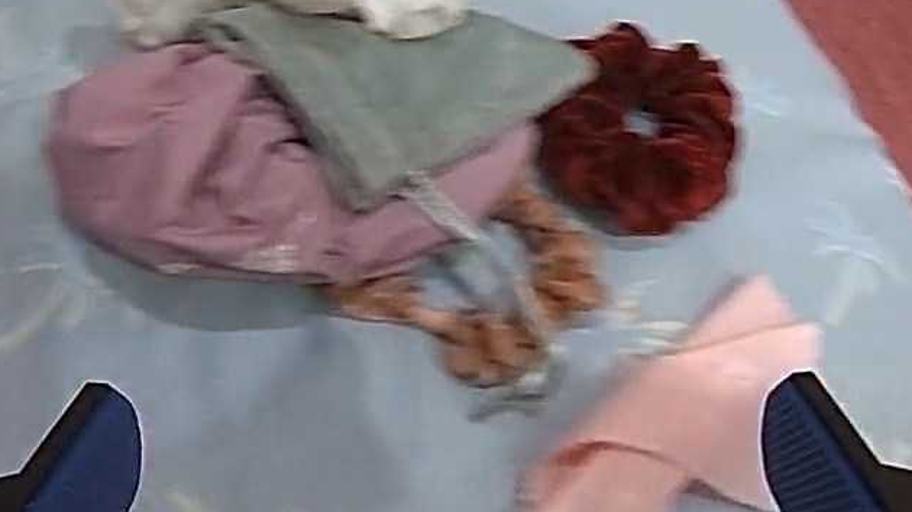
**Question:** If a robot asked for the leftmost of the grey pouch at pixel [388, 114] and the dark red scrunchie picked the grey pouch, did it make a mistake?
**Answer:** no

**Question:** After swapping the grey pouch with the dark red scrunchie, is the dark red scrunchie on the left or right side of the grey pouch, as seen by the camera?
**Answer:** left

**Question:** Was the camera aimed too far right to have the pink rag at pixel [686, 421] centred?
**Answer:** no

